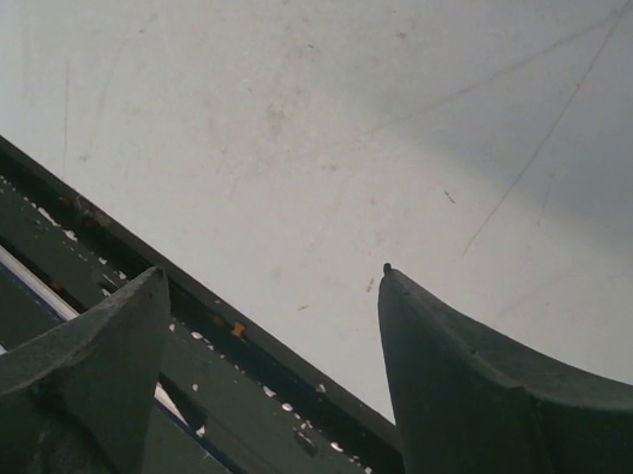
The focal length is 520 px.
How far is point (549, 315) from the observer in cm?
23.2

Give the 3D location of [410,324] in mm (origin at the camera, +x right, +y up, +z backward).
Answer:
(20, -19, -116)

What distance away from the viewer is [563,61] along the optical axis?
212mm

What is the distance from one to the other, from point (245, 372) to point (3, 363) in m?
0.23

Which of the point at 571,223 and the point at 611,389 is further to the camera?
the point at 571,223

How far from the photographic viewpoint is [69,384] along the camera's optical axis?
75mm

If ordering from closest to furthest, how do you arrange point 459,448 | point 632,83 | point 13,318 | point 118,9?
point 459,448, point 632,83, point 118,9, point 13,318

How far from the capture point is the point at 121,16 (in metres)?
0.29

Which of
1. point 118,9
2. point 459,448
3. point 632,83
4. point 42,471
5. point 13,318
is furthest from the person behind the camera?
point 13,318

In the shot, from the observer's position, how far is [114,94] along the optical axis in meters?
0.30

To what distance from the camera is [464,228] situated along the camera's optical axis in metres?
0.24

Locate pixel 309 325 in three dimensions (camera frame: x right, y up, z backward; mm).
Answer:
(-5, -47, -278)

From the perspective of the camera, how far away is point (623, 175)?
0.696 ft

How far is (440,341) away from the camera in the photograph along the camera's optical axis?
9.6 cm

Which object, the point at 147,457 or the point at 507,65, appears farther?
the point at 147,457

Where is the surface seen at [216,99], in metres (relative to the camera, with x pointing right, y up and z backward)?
(-0.054, 0.074, -0.273)

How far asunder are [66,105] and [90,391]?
28.1cm

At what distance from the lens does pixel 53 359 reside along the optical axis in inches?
3.11

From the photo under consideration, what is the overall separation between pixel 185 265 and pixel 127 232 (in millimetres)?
46

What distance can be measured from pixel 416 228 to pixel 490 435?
6.92 inches

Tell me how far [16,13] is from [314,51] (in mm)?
213

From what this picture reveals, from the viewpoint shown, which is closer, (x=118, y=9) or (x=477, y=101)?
(x=477, y=101)

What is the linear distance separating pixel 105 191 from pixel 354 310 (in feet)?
0.56
